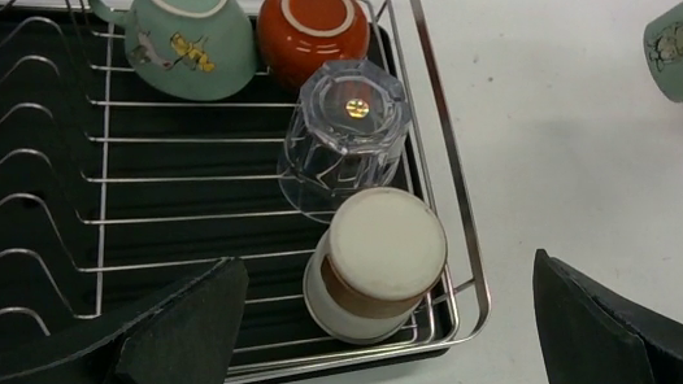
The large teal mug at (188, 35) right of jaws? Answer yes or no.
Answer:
no
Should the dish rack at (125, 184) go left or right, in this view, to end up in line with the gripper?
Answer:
right
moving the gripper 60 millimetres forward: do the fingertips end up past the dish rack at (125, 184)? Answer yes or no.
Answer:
no
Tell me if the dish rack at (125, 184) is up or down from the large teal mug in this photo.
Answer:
down
